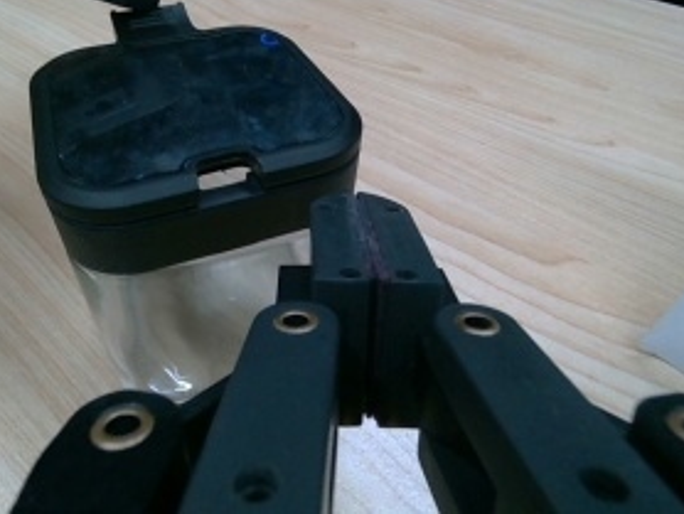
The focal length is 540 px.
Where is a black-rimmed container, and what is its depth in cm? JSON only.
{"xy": [173, 109], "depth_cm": 12.7}
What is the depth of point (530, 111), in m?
0.298
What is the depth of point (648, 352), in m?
0.183
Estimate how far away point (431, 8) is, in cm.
40.2
